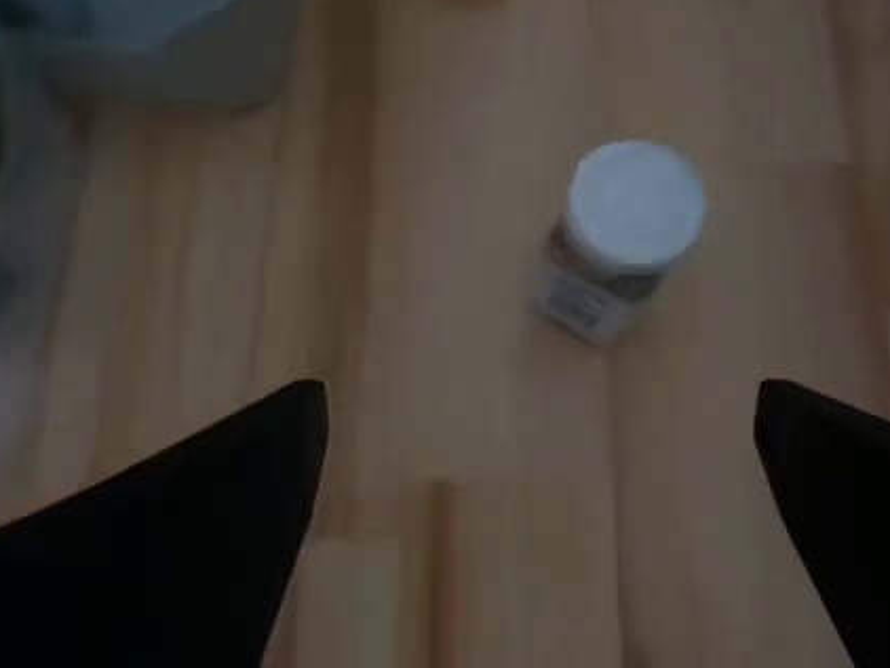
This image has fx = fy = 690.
(1) Lining up with the round white lid near (635,192) — what's the left/right and up/down move for the gripper in m? Reply in plain English.
Solution: Just 0.038 m right and 0.010 m up.
(2) If I wanted my jaws lined up with the white-lidded spice jar near (625,232), how far would I slide sideways in m? Reply in plain English.
Solution: That's 0.034 m right.
(3) gripper pushed 0.05 m where it points... still short of the white-lidded spice jar near (625,232)?
Solution: Yes
(4) Report the distance the round white lid near (635,192) lies ahead of the fingertips along the gripper's heading. [m] Reply in plain English.
Solution: Around 0.127 m forward.
